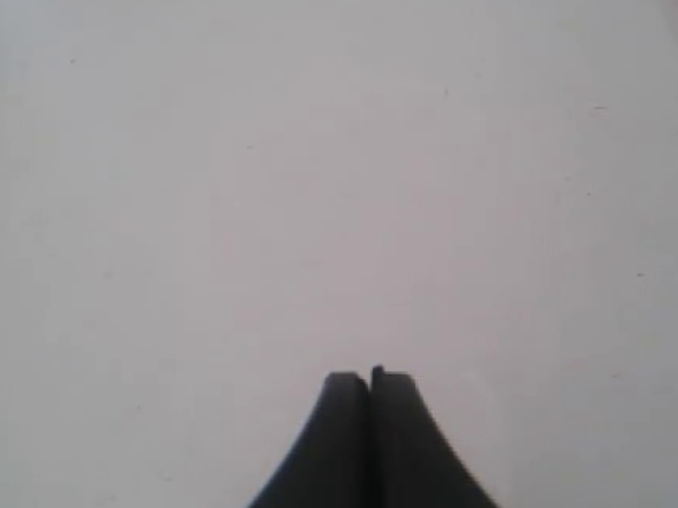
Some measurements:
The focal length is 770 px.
How far back from the lens is pixel (38, 197) in centimeters?

31.2

What is the distance between pixel (66, 25) and pixel (401, 109), measured point to point in centimeters?

18.5

In this picture, how far from the camera is pixel (401, 109) in centimeters?

32.6

